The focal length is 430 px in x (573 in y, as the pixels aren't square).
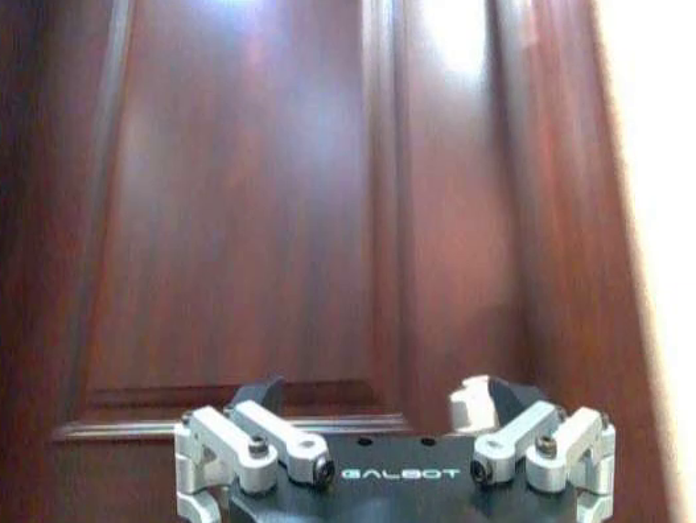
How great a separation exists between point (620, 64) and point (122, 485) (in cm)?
60.9

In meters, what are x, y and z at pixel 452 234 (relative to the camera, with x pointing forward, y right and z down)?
(0.378, 0.093, -0.018)

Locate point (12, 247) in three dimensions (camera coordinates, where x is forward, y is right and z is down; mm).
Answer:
(630, -476, -15)

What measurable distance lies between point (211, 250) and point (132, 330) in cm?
12.6

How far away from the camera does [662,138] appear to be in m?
0.341

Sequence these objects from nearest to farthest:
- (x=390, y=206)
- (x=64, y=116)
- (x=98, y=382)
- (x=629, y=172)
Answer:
(x=629, y=172) < (x=390, y=206) < (x=98, y=382) < (x=64, y=116)

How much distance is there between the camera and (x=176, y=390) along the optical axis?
0.524 metres

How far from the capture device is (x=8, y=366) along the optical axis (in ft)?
1.904

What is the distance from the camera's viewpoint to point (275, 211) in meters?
0.535

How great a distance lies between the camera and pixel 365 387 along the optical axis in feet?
1.500

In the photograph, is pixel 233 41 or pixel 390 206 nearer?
pixel 390 206

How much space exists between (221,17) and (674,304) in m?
0.611

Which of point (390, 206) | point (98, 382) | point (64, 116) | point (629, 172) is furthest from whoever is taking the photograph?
point (64, 116)

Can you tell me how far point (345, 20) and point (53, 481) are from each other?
1.846 ft

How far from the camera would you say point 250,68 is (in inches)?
23.54

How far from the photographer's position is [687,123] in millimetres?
342

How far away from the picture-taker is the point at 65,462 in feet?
1.752

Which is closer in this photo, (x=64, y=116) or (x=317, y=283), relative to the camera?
(x=317, y=283)

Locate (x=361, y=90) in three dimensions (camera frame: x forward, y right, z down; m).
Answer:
(0.527, 0.018, -0.159)

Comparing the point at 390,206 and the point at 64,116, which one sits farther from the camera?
the point at 64,116

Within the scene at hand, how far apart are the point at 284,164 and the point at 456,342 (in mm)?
287

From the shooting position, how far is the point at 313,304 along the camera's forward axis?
1.620 ft

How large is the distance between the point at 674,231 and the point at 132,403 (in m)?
0.576
